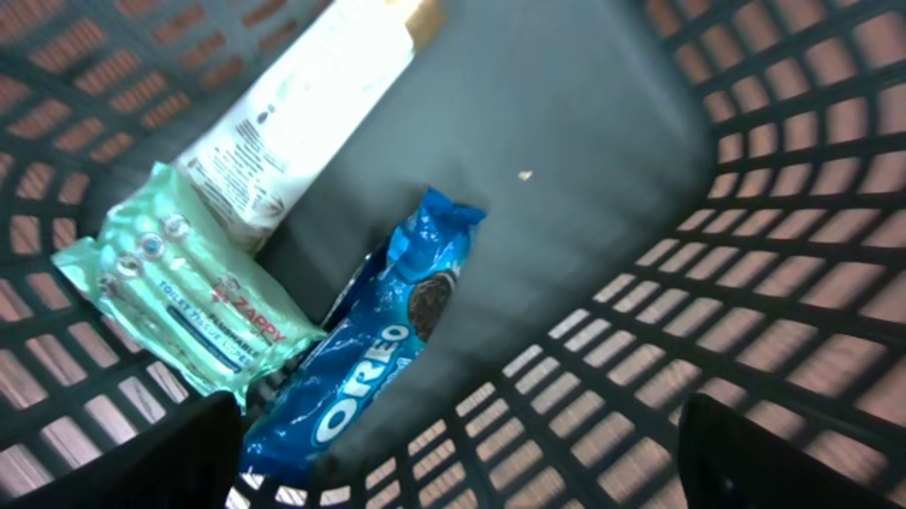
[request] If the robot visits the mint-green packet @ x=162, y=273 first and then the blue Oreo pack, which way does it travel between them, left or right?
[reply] right
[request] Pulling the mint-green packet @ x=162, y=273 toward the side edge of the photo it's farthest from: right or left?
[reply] right
